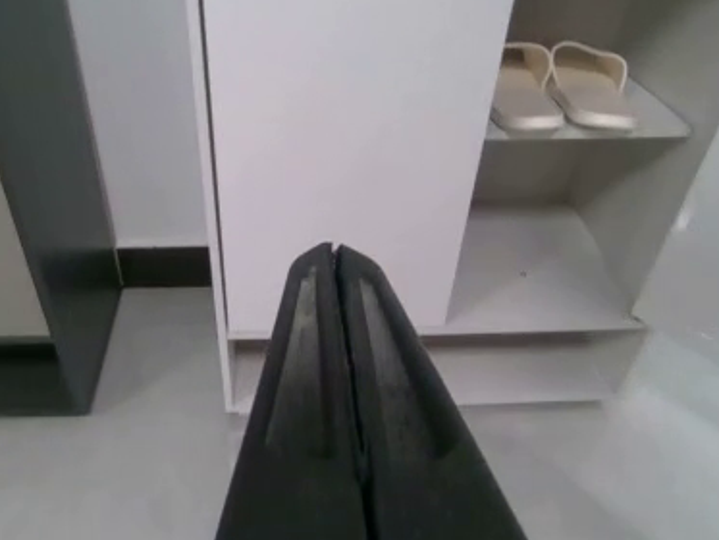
the surface at (394, 143) to the surface at (604, 512) dist	497mm
the surface at (633, 249) to the surface at (101, 330) dist	696mm
the surface at (619, 33) to the surface at (29, 494) dist	912mm
the surface at (619, 33) depth estimate	839mm
